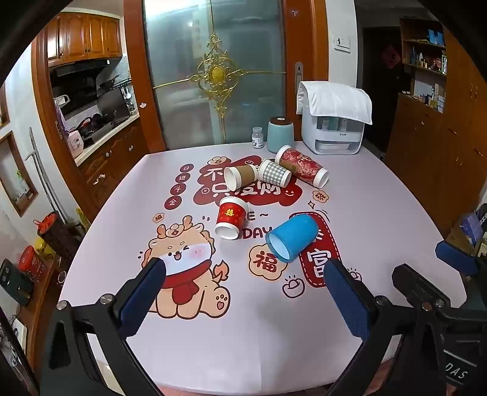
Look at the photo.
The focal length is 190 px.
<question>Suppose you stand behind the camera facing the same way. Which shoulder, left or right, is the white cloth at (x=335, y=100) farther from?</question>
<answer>left</answer>
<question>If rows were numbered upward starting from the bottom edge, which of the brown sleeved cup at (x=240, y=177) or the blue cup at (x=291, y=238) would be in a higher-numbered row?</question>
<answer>the brown sleeved cup</answer>
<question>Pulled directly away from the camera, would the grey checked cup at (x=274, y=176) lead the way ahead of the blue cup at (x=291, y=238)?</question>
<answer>yes</answer>
